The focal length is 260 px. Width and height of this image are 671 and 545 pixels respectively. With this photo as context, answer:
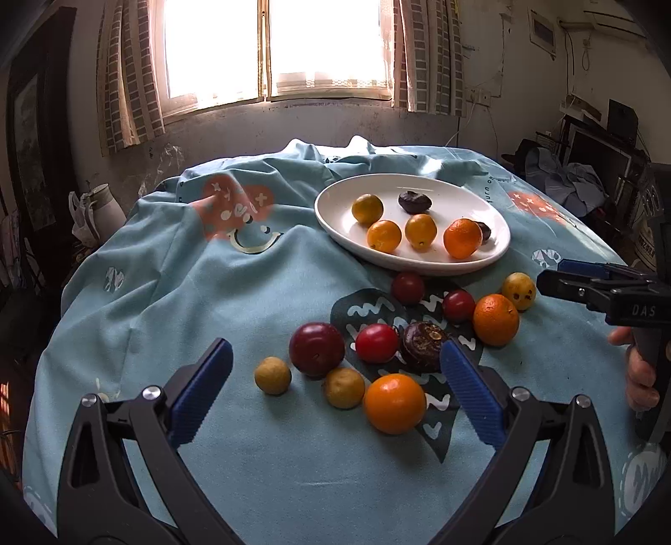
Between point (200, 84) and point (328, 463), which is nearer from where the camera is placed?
point (328, 463)

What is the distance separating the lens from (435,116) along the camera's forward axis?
1019 millimetres

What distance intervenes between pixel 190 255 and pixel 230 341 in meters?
0.130

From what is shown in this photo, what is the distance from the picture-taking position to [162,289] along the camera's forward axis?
0.727 ft

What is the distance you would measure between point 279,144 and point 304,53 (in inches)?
16.99

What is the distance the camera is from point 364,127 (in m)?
1.030

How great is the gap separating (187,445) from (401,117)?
1.270 meters

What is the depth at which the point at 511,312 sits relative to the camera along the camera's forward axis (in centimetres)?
17.4

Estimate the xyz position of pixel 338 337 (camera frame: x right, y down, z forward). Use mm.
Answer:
(2, 49, 172)

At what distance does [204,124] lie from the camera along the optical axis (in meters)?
0.887

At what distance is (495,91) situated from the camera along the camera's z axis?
0.930 m

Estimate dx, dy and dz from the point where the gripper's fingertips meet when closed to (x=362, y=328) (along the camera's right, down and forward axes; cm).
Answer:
(2.2, 1.7, 7.6)

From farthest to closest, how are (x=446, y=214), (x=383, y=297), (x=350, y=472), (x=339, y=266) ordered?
(x=446, y=214) → (x=339, y=266) → (x=383, y=297) → (x=350, y=472)

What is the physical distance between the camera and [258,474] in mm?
114

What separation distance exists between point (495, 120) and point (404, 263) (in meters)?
1.382

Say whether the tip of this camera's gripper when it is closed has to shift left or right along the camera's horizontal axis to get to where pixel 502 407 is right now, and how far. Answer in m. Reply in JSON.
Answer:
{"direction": "right", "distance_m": 0.052}

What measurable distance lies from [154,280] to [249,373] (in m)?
0.152

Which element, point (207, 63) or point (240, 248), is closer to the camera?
point (240, 248)

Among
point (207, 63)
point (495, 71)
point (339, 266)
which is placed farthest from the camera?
point (495, 71)

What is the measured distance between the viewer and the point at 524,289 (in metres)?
0.199

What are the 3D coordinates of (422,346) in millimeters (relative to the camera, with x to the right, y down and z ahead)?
(61, 57, 169)

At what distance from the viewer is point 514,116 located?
1.001m

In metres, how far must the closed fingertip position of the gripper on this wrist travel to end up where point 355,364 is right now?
0.065

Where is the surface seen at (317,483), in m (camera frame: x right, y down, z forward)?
(-0.011, 0.128, 0.112)

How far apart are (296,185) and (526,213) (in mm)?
409

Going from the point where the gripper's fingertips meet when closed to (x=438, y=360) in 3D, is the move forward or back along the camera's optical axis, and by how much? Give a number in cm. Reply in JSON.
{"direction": "forward", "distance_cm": 3.3}

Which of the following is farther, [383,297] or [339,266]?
[339,266]
